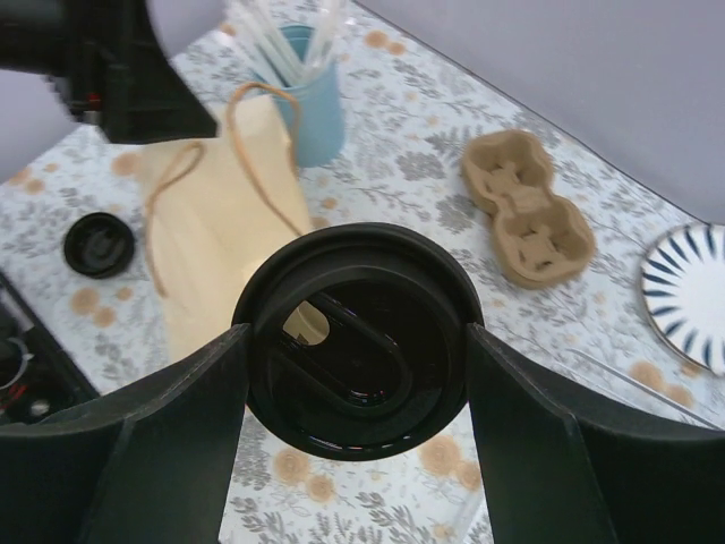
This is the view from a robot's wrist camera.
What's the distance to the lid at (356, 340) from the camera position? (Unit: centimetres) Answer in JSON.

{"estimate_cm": 14.4}

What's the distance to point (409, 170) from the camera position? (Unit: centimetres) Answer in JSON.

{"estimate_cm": 65.0}

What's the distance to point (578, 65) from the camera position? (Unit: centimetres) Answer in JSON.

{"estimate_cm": 59.0}

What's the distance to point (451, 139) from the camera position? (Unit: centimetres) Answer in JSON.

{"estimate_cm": 66.6}

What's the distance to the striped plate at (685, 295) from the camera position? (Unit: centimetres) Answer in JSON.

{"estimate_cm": 55.6}

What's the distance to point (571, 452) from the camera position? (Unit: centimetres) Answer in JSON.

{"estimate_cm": 7.1}

